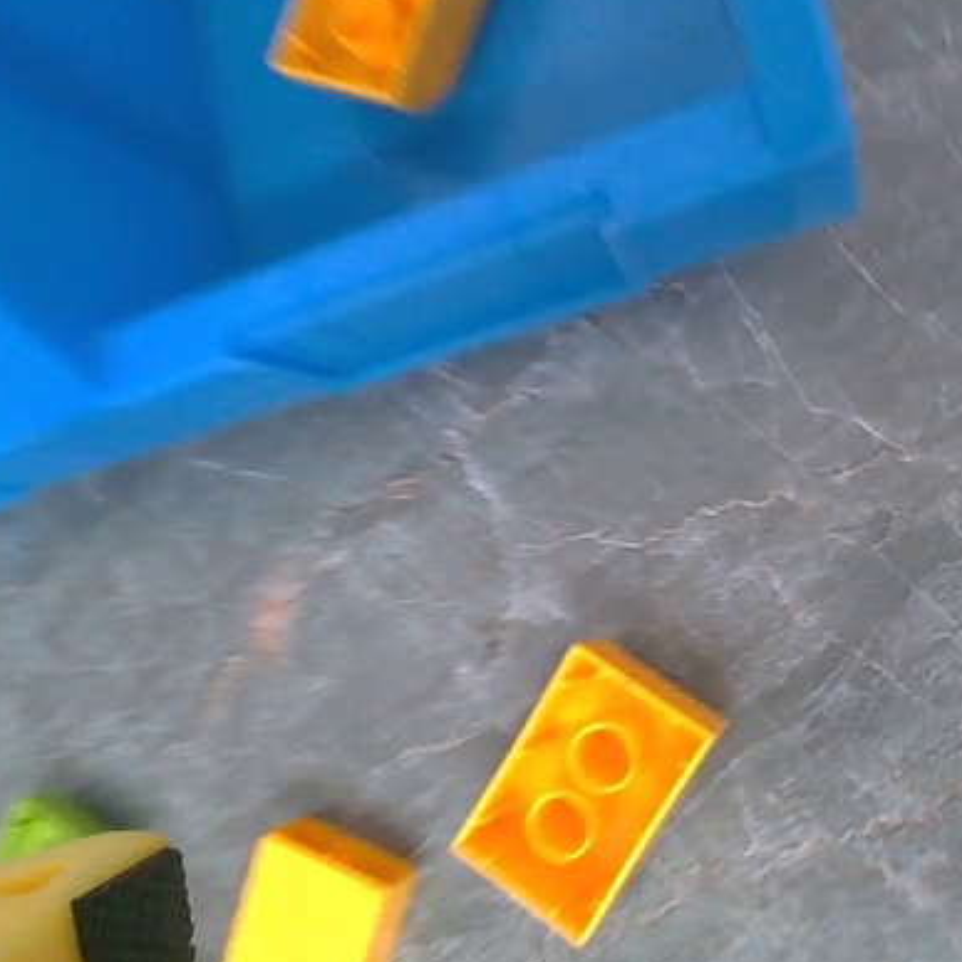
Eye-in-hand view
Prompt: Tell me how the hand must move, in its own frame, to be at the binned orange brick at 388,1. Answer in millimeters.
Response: left: 49 mm, up: 81 mm and forward: 165 mm

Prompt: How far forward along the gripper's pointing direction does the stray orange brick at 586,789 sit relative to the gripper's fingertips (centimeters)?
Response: 7.6 cm

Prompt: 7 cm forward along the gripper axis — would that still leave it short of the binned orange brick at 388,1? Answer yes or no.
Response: yes

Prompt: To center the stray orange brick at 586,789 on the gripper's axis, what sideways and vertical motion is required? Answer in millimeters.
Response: left: 6 mm and down: 57 mm

